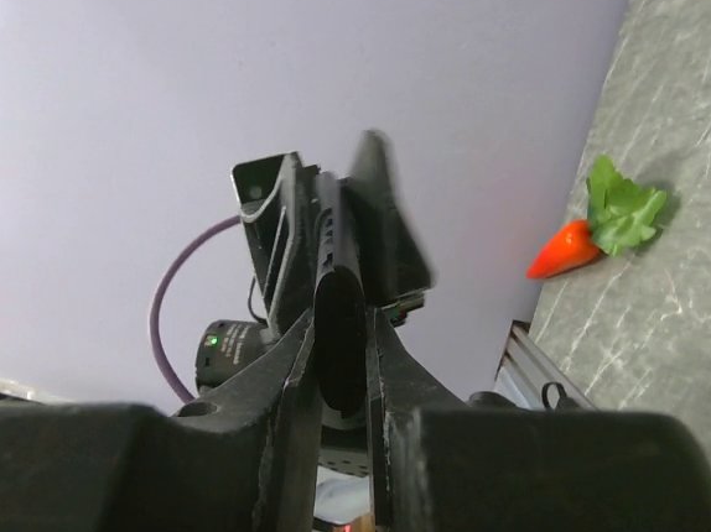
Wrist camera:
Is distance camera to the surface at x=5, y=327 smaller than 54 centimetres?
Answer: No.
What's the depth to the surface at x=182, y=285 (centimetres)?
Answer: 70.3 centimetres.
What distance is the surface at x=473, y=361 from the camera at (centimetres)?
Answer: 70.4 centimetres.
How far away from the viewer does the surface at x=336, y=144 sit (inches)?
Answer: 25.6 inches.
